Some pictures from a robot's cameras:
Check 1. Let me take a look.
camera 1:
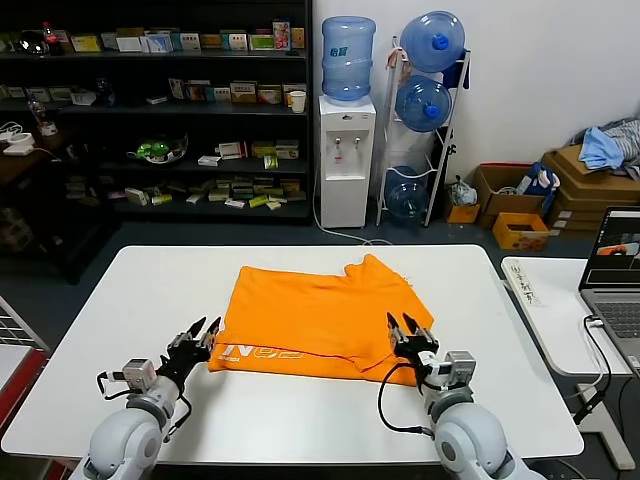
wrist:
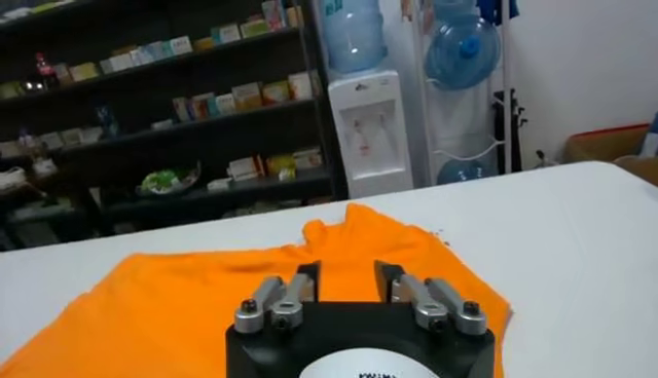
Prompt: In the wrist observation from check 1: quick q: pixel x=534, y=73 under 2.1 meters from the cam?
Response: Yes.

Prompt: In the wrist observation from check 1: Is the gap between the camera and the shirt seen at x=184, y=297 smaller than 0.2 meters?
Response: No.

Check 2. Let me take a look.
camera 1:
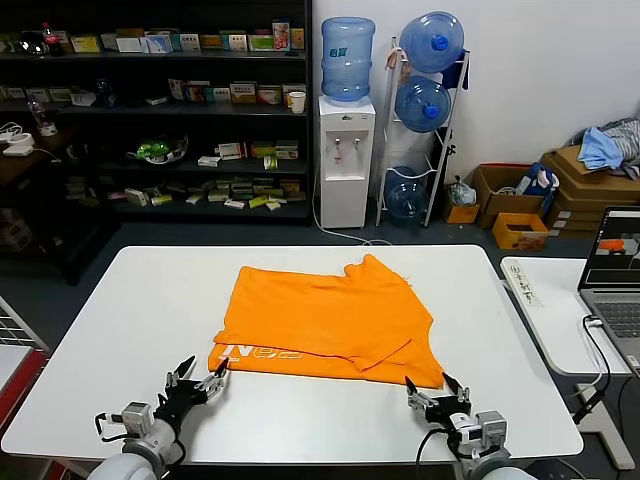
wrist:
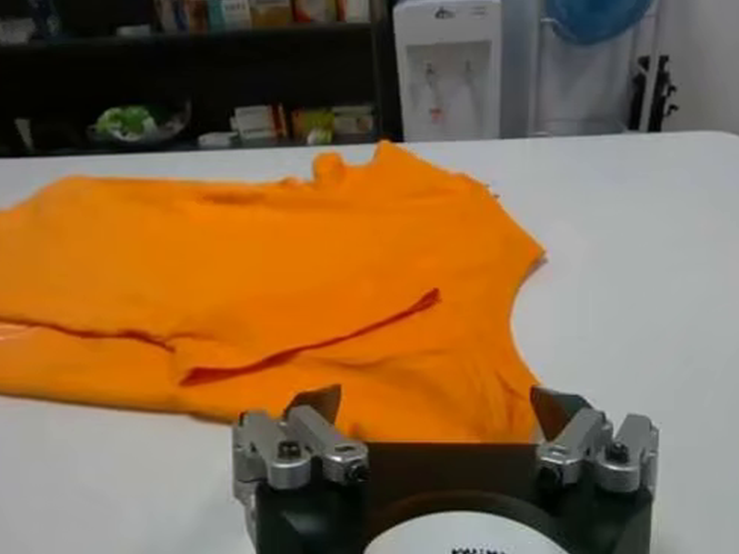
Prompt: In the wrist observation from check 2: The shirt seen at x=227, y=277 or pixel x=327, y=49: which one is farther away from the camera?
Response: Pixel x=327, y=49.

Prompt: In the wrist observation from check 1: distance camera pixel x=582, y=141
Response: Around 1.71 meters.

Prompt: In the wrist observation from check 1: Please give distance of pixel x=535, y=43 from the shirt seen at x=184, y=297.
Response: Around 1.84 meters.

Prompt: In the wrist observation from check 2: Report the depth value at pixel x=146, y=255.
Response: Around 0.43 meters.

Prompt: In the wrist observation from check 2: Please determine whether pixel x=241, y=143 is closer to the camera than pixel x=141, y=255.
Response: No.

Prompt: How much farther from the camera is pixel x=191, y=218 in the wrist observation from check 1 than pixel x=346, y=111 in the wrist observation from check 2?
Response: 0.31 meters.

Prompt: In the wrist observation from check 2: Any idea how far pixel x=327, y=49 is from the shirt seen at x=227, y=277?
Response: Around 1.65 meters.

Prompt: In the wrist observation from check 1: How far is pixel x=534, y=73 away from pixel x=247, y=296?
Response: Around 1.80 meters.

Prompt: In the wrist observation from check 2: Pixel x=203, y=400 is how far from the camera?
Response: Around 0.27 meters.

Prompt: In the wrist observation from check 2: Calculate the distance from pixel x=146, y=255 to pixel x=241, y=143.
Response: Around 1.54 meters.

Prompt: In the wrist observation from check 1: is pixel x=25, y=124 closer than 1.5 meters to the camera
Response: No.

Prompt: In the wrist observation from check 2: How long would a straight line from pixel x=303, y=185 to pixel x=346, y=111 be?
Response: Around 1.40 meters.

